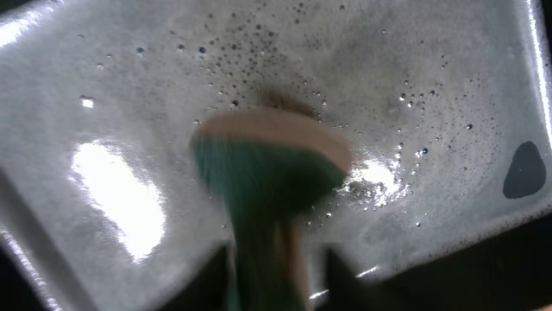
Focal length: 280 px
Along the viewing direction, how far away is the spot at (247,111)?
12.1 cm.
i need the depth for the spot at (536,104)
It's roughly 12.4 cm from the lens.
Camera distance of the spot at (167,213)?
Estimated at 13.0 cm.
